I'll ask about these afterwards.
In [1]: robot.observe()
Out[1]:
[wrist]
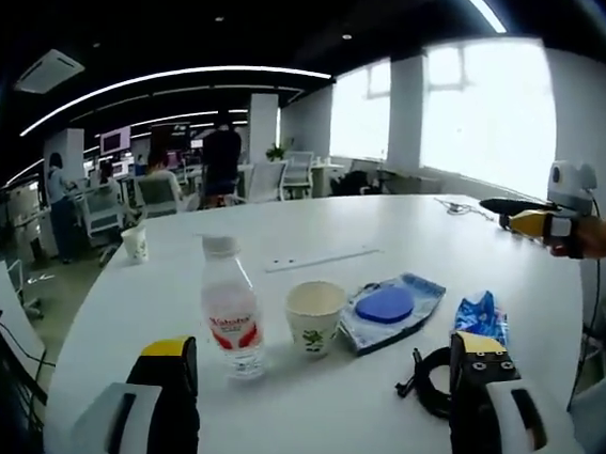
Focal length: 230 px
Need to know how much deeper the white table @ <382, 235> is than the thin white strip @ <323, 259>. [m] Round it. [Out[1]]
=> around 0.15 m
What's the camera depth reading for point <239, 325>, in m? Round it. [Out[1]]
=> around 0.19 m
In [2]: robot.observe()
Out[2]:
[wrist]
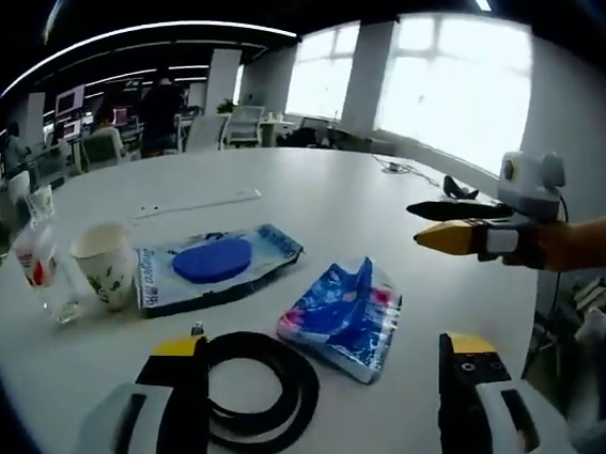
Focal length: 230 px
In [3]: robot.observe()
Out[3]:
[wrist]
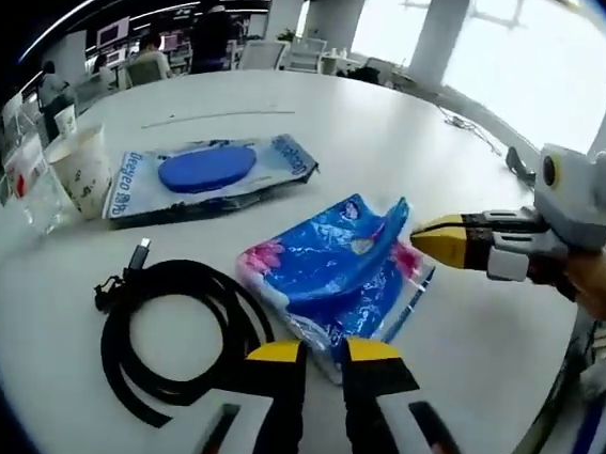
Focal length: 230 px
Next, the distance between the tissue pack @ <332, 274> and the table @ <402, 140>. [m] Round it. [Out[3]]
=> around 0.37 m
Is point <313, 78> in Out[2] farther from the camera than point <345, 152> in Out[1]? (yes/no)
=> no
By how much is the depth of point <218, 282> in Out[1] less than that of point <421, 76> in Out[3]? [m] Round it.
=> 1.89 m
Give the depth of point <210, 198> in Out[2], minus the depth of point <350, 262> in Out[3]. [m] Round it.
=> 0.31 m
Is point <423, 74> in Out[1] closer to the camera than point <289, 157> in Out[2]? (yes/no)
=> no
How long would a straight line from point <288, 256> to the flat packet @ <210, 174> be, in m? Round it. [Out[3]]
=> around 0.12 m
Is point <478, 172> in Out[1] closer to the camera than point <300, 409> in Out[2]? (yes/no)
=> no
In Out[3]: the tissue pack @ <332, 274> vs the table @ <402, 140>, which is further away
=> the table
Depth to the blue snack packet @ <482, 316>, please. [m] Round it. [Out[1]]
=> around 0.26 m
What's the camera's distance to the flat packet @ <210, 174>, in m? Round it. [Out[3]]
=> around 0.20 m
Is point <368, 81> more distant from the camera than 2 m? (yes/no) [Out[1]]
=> yes
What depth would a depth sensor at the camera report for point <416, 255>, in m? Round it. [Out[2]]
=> around 0.37 m
